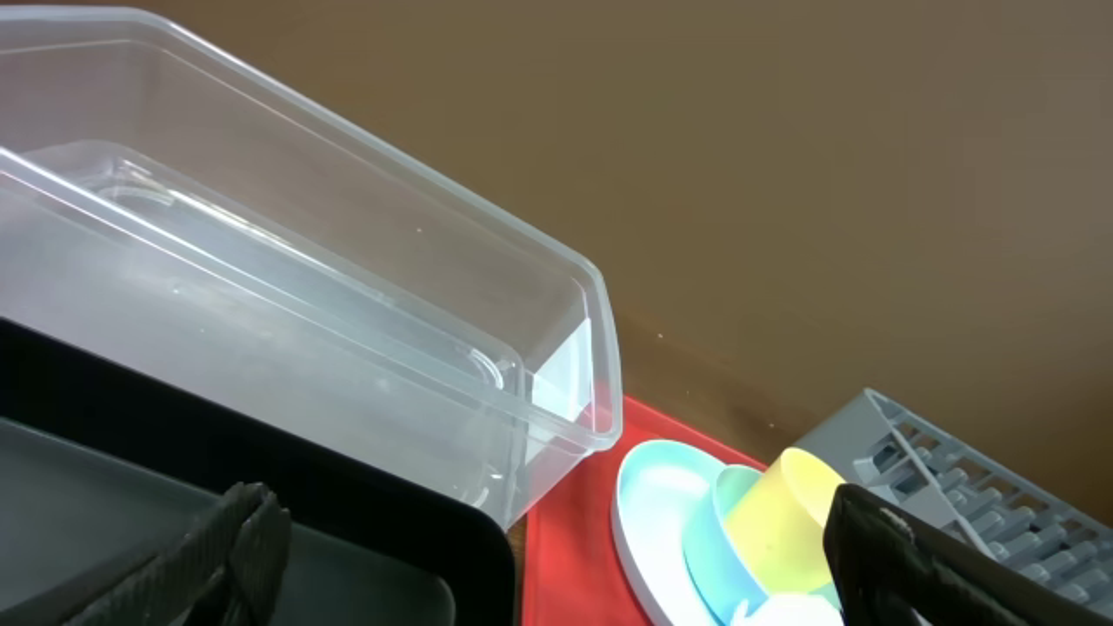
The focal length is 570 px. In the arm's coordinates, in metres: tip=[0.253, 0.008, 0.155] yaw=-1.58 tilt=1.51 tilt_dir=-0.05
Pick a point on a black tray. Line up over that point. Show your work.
Black tray: at (105, 505)
Where the gripper would land: below the picture
Gap right in the picture ≈ -0.097 m
Gap up in the picture ≈ 0.078 m
Picture right, in the arm's axes = (cos(yaw), sin(yaw)) = (cos(-1.58), sin(-1.58)) = (-0.009, -1.000)
Picture up, in the arm's axes = (-sin(yaw), cos(yaw)) = (1.000, -0.009)
Move = gap right × picture right + gap up × picture up = -0.097 × (-0.009, -1.000) + 0.078 × (1.000, -0.009) = (0.079, 0.096) m
Target = tip + move = (0.253, 0.008) + (0.079, 0.096) = (0.332, 0.104) m
Length of the move = √(0.079² + 0.096²) = 0.124 m
Lined up before moving (within 0.02 m)? 0.124 ≥ 0.02, so no
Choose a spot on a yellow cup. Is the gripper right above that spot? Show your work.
Yellow cup: at (792, 512)
Where the gripper would land: below the picture
Gap right in the picture ≈ 0.204 m
Gap up in the picture ≈ 0.150 m
Picture right, in the arm's axes = (cos(yaw), sin(yaw)) = (cos(-1.58), sin(-1.58)) = (-0.009, -1.000)
Picture up, in the arm's axes = (-sin(yaw), cos(yaw)) = (1.000, -0.009)
Move = gap right × picture right + gap up × picture up = 0.204 × (-0.009, -1.000) + 0.150 × (1.000, -0.009) = (0.148, -0.205) m
Target = tip + move = (0.253, 0.008) + (0.148, -0.205) = (0.401, -0.197) m
Length of the move = √(0.148² + (-0.205)²) = 0.253 m
Lined up (within 0.02 m)? 0.253 ≥ 0.02, so no
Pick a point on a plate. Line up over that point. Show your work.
Plate: at (653, 532)
Where the gripper would land: below the picture
Gap right in the picture ≈ 0.158 m
Gap up in the picture ≈ 0.160 m
Picture right, in the arm's axes = (cos(yaw), sin(yaw)) = (cos(-1.58), sin(-1.58)) = (-0.009, -1.000)
Picture up, in the arm's axes = (-sin(yaw), cos(yaw)) = (1.000, -0.009)
Move = gap right × picture right + gap up × picture up = 0.158 × (-0.009, -1.000) + 0.160 × (1.000, -0.009) = (0.159, -0.159) m
Target = tip + move = (0.253, 0.008) + (0.159, -0.159) = (0.412, -0.151) m
Length of the move = √(0.159² + (-0.159)²) = 0.225 m
Lined up before moving (within 0.02 m)? 0.225 ≥ 0.02, so no
